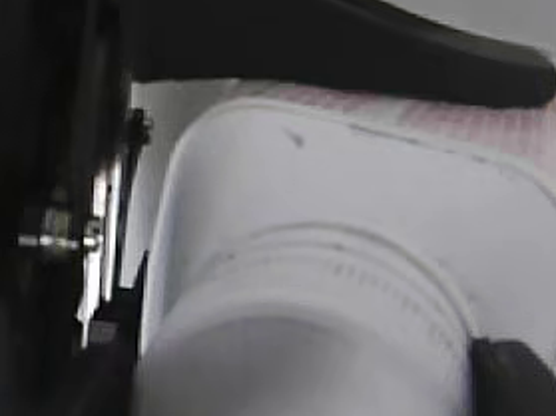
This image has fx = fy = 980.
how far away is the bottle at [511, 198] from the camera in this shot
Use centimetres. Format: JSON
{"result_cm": 12.8}
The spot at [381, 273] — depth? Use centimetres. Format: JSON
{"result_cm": 11.6}
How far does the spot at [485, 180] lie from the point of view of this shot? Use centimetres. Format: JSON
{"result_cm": 12.8}
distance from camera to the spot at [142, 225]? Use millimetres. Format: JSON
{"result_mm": 252}
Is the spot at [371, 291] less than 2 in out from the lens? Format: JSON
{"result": false}
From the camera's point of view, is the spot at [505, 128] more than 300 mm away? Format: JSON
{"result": false}
